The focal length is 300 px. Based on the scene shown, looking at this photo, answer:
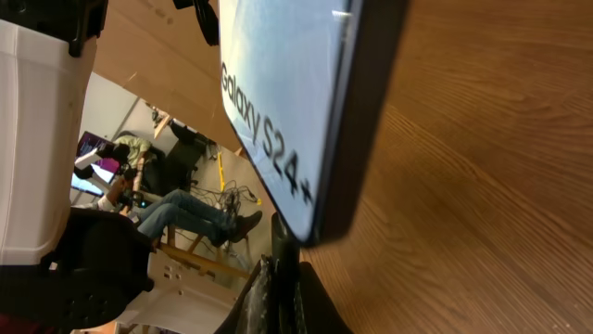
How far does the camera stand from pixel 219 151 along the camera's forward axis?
390.0 centimetres

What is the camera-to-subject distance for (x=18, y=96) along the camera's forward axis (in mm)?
178

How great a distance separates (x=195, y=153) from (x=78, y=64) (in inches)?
151.22

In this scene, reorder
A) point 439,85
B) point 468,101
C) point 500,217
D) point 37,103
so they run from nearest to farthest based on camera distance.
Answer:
point 37,103 → point 500,217 → point 468,101 → point 439,85

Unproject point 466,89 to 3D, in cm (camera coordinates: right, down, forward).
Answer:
(31.0, -13.6, 53.4)

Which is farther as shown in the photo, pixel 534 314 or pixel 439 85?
pixel 439 85

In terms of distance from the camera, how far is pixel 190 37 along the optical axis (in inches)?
28.28

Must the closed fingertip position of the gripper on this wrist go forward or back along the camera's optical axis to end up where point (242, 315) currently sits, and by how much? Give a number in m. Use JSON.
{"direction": "back", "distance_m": 0.033}

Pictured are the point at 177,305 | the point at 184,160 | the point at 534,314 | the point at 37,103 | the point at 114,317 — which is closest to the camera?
the point at 37,103

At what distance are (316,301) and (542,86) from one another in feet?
1.771

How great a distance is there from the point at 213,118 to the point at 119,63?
0.248m

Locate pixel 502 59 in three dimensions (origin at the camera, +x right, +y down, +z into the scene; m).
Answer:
(0.355, -0.180, 0.506)

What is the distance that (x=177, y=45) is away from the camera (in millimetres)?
718

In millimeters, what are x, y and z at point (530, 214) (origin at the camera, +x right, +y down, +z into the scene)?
(302, 62, 380)

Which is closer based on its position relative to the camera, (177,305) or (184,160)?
(177,305)

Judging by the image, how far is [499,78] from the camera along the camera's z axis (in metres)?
0.495

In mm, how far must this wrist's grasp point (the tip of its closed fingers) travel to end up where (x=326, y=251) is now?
540

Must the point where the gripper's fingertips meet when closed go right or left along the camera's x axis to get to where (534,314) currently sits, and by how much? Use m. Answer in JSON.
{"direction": "right", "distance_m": 0.271}

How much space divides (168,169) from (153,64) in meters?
3.257

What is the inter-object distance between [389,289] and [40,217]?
1.488 feet

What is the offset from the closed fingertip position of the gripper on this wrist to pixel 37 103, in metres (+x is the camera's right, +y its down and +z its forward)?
(-0.158, -0.073, 0.089)

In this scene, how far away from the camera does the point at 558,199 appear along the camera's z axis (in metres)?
0.365

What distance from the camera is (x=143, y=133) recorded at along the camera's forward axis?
3701 mm

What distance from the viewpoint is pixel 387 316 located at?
457 mm

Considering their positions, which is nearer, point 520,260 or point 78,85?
point 78,85

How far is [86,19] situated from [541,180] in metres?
0.504

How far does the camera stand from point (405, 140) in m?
0.586
